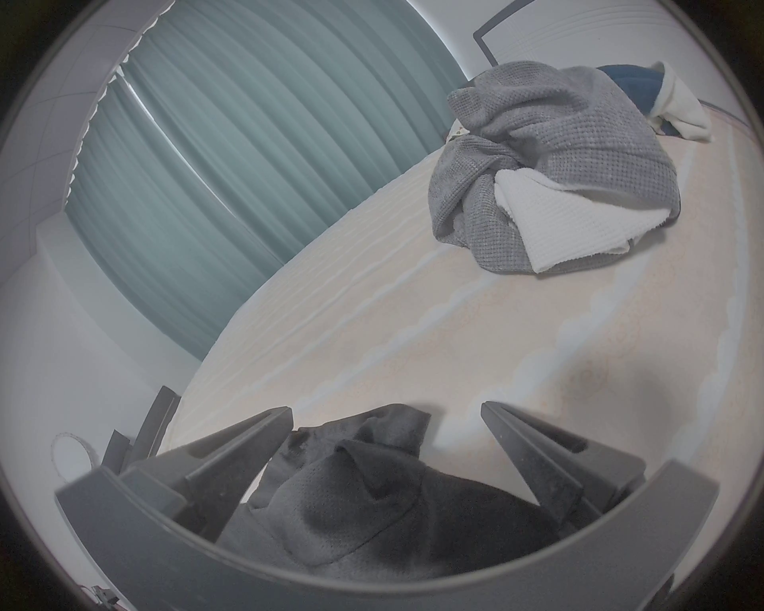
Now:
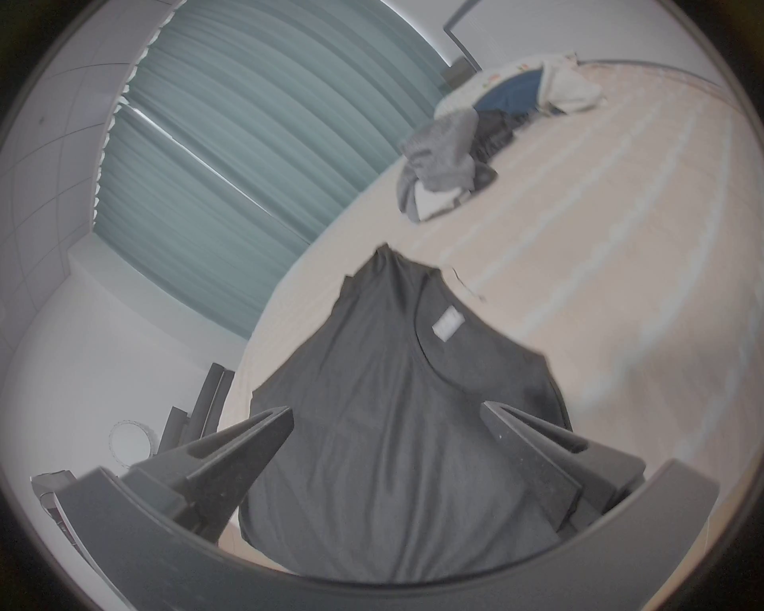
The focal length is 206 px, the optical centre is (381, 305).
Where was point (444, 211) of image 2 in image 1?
[591, 259]
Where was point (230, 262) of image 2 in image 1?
[192, 272]
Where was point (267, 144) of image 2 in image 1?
[250, 139]
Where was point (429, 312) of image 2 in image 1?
out of view
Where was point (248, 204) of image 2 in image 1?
[218, 207]
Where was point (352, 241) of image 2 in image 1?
[326, 278]
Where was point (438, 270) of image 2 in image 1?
out of view
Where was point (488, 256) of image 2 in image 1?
out of view
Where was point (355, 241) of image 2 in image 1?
[331, 279]
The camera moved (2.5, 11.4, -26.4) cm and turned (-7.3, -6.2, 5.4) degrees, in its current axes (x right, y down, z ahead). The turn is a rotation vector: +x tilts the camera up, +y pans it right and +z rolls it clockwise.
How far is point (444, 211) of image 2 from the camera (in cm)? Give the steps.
Match in image 1: (591, 259)
Lens distortion: too large to triangulate
Depth: about 33.6 cm
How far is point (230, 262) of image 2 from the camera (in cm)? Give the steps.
Match in image 1: (192, 272)
Lens distortion: too large to triangulate
Depth: about 165.6 cm
